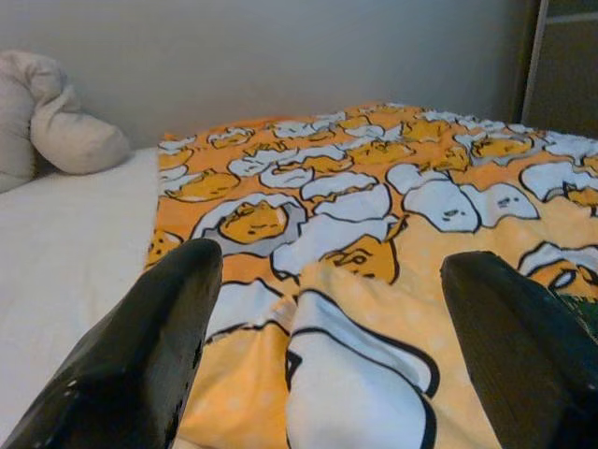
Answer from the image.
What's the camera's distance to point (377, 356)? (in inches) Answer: 9.8
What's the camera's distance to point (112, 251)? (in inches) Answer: 21.0
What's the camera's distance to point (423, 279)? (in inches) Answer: 15.4
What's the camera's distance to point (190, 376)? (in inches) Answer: 3.2
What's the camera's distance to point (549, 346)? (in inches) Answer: 2.4
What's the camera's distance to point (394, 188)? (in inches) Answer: 23.7
